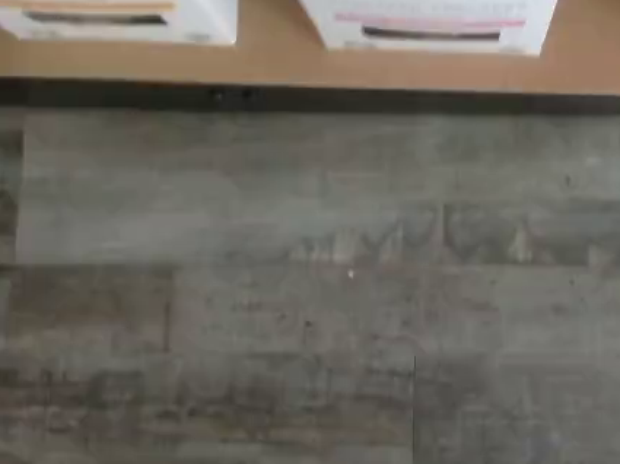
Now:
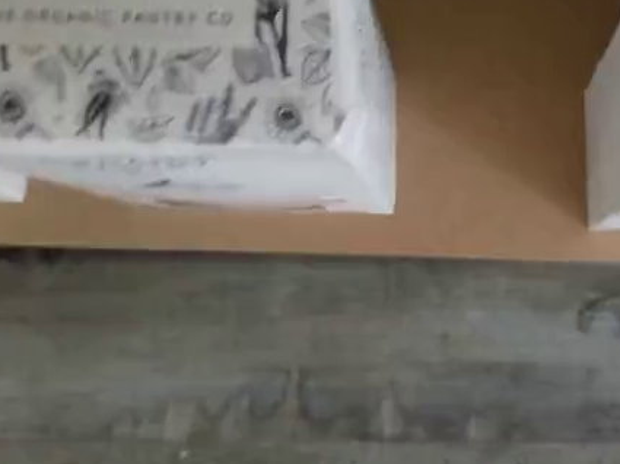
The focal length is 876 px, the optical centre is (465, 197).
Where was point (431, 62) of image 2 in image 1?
out of view
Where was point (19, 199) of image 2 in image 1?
[232, 42]
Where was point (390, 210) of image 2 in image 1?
[538, 53]
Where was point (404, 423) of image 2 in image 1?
[535, 250]
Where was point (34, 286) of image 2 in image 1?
[219, 137]
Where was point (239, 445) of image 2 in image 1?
[397, 267]
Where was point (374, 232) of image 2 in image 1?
[523, 73]
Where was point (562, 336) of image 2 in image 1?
out of view
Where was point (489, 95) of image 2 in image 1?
out of view
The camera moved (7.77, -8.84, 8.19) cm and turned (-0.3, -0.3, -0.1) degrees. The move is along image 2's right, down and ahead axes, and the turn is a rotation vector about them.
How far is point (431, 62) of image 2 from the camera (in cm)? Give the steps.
Same point in image 1: out of view, so can't triangulate
Depth by eye ~ 41.6 cm
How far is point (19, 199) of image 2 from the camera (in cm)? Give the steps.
Same point in image 1: (232, 42)
Lens distortion: small
Corrected for the turn = (232, 42) rotated by (0.3, 0.3, 0.1) degrees = (237, 37)
Disparity in x = 237 - 19 = 218 px
Pixels from centre = 237 - 465 = -228 px
Depth = (focal length * move right - pixels from centre * move ahead) / disparity = (876 * 7.77 - (-228) * 8.19) / 218 = (6806.52 - (-1867.32)) / 218 = 8673.84 / 218 = 39.8 cm
